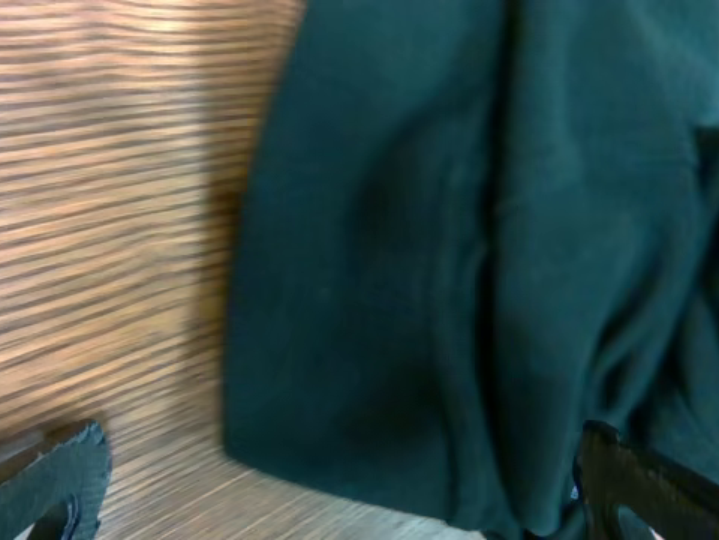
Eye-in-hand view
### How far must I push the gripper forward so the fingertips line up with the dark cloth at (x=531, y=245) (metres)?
0.052 metres

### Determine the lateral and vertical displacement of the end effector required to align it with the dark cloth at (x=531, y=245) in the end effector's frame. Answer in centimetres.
5.2 centimetres to the right; 2.0 centimetres up

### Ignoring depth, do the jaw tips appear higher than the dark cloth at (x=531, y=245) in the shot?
no

